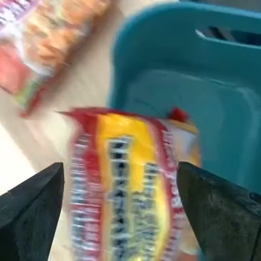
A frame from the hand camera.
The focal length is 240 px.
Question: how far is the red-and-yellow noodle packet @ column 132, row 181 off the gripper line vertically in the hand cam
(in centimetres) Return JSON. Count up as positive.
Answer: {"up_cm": -1.3}

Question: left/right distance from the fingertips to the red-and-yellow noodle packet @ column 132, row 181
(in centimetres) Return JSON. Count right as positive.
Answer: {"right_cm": 0.5}

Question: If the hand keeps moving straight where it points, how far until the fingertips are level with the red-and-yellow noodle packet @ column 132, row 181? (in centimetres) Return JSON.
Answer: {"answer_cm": 1.5}

